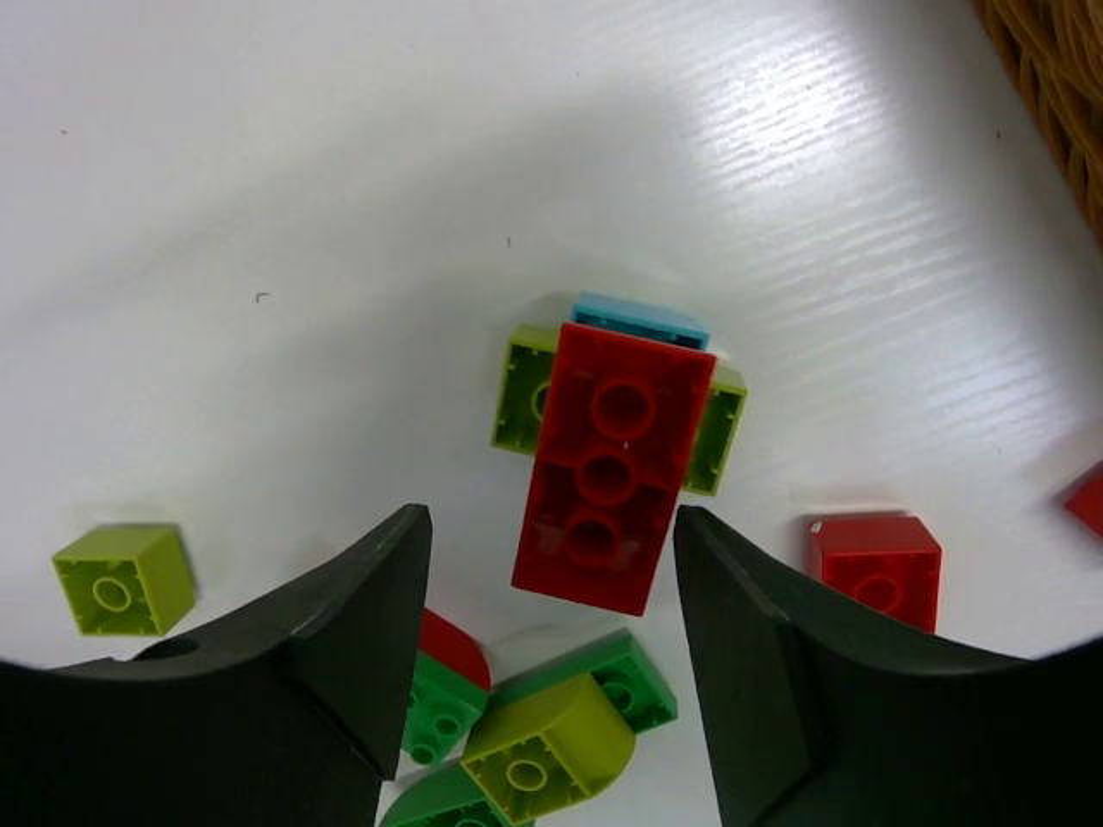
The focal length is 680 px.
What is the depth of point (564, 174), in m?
0.18
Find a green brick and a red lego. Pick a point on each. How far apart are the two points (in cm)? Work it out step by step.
Green brick: at (124, 576), depth: about 22.5 cm
Red lego: at (626, 395), depth: about 14.2 cm
Gap in the image plane: about 17.0 cm
Depth gap = 22.5 - 14.2 = 8.3 cm
Straight-line distance = sqrt(gap in the image plane^2 + depth gap^2) = sqrt(17.0^2 + 8.3^2) = 18.9 cm
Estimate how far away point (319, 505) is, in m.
0.23
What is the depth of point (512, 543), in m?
0.22
